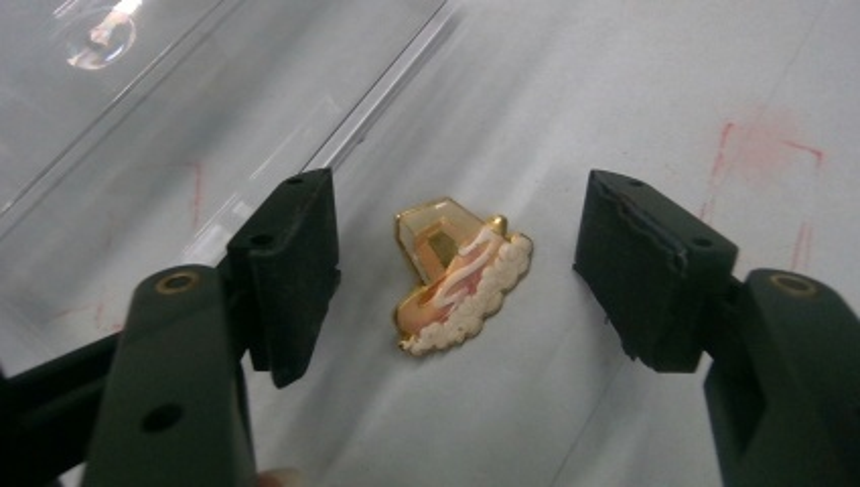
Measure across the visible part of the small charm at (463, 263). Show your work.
Actual size ~ 3.0 cm
Endpoints: (463, 207), (463, 339)
Apparent size = 339 - 207 = 132 px
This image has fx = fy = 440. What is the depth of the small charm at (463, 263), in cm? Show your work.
Depth = focal length * actual size / apparent size = 440 * 3.0 / 132 = 10.0 cm
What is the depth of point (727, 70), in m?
0.120
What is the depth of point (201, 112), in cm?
12.4
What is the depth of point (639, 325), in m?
0.078
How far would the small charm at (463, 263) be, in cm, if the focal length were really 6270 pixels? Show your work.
Depth = focal length * actual size / apparent size = 6270 * 3.0 / 132 = 142.5 cm
